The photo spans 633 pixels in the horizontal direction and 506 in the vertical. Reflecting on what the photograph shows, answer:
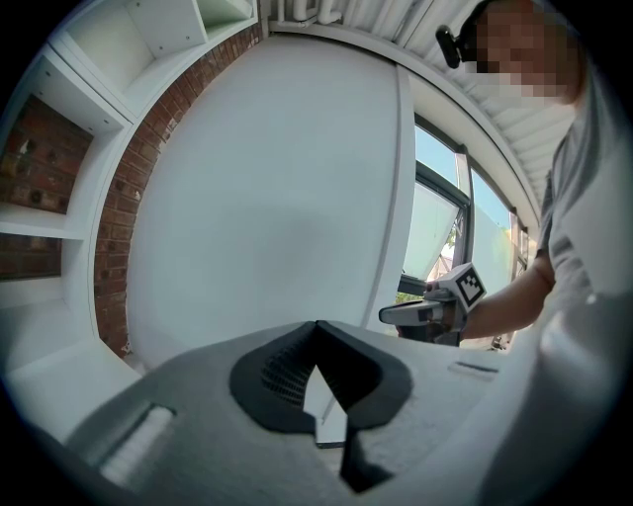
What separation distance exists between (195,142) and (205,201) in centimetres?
29.8

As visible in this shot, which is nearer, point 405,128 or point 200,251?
point 200,251

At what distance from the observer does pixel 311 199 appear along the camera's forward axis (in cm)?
51.2

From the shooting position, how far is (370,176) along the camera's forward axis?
0.541 m

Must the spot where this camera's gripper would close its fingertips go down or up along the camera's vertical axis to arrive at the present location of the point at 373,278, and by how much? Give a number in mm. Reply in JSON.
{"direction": "down", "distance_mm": 47}

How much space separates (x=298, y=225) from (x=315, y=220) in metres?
0.061

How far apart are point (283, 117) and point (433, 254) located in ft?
5.058

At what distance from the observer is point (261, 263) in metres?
0.487

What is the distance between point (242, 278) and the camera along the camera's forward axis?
1.565 ft

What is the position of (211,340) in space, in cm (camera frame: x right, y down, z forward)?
(-40.5, 34.3, 45.3)

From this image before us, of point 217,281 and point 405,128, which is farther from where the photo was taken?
point 405,128

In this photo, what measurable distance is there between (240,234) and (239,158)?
0.295 meters

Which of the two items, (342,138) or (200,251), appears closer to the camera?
(200,251)

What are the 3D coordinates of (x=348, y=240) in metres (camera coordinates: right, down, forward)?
(0.114, -0.039, 0.525)

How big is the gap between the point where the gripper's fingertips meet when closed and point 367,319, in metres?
0.493

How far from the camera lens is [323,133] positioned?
523mm

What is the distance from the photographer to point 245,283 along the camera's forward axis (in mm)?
478

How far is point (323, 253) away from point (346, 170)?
1.095ft

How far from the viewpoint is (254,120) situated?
483 millimetres

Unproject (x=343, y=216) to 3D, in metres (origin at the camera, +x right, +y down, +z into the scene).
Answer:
(0.097, -0.125, 0.525)

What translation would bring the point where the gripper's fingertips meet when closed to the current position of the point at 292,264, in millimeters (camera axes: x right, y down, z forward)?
(-91, -9, 391)

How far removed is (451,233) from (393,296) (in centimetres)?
114.3

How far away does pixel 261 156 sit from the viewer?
0.488 meters

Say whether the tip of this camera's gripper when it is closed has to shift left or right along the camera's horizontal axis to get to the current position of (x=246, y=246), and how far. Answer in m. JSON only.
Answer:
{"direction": "left", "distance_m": 0.245}

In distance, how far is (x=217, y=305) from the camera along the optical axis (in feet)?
1.511
